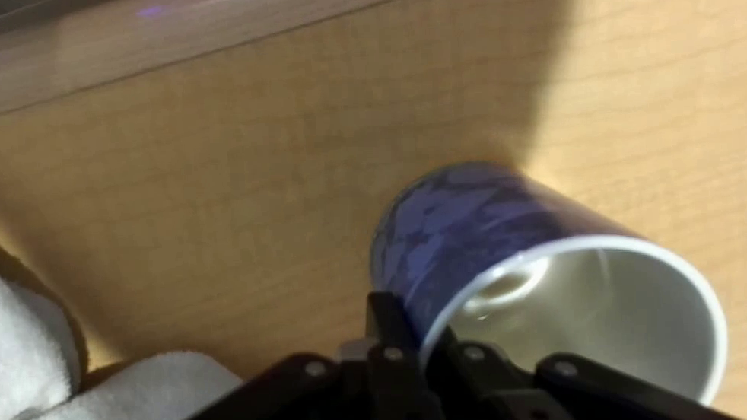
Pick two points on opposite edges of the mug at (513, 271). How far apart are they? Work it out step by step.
Actual size ≈ 10.1 cm
Opposite edges: (370, 252), (717, 300)
Apparent size = sqrt((717 - 370)^2 + (300 - 252)^2) = 350 px
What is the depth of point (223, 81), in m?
0.198
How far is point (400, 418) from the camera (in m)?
0.097
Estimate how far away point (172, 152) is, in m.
0.207
